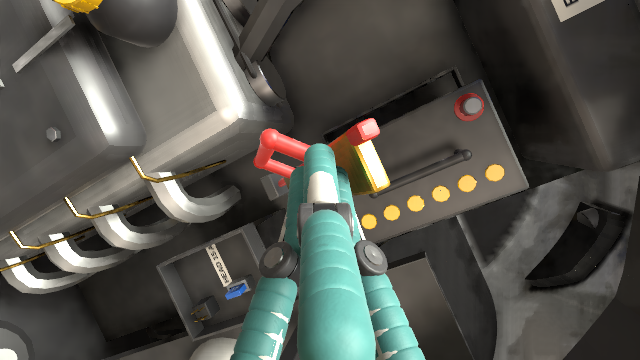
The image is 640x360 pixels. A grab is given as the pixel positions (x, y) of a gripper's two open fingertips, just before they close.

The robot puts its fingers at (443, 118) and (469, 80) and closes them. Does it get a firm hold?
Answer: No

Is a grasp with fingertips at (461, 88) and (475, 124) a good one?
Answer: Yes

